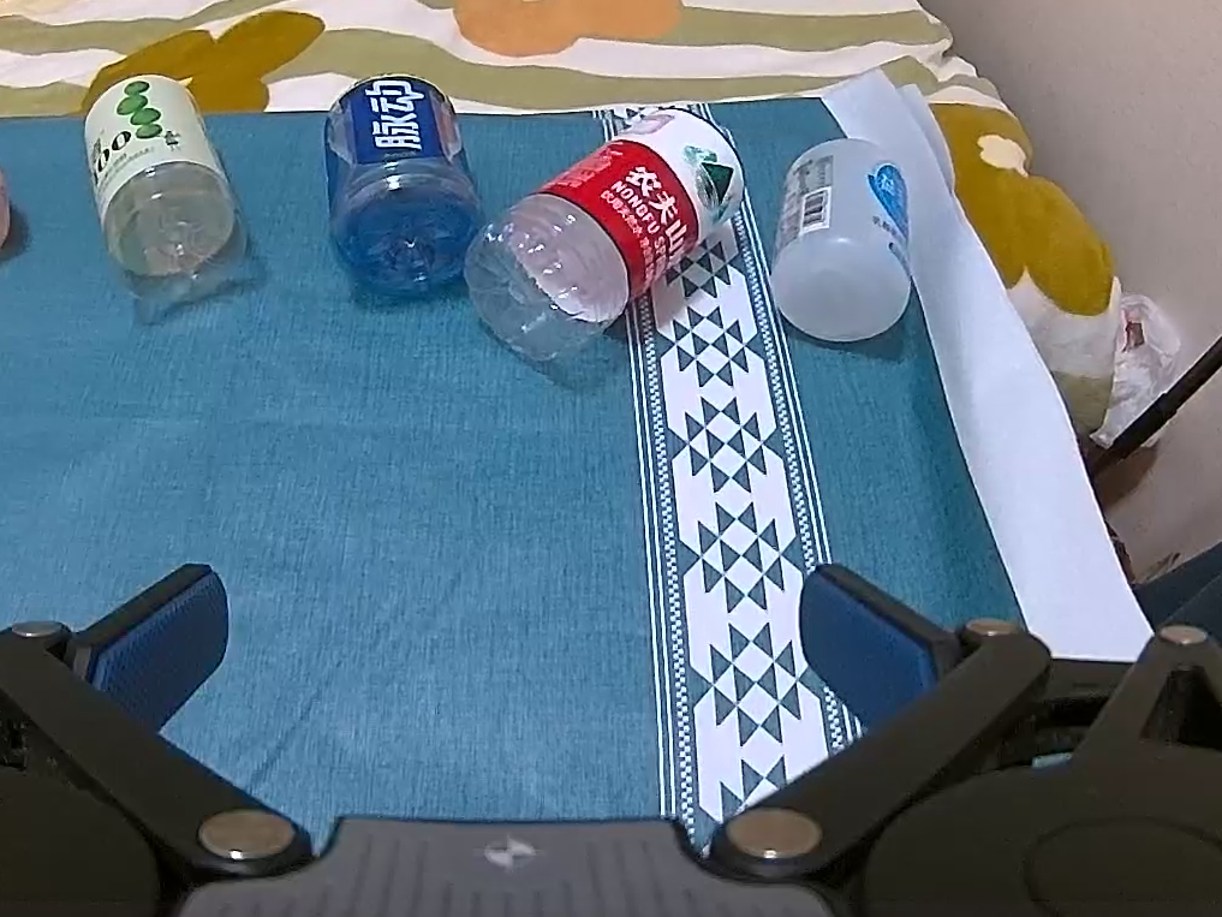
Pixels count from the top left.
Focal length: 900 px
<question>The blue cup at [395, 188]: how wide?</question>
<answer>6.2 centimetres</answer>
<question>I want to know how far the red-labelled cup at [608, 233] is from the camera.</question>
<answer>34.0 centimetres</answer>
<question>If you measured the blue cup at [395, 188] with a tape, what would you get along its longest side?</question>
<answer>10.2 centimetres</answer>
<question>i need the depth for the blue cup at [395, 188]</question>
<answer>34.9 centimetres</answer>
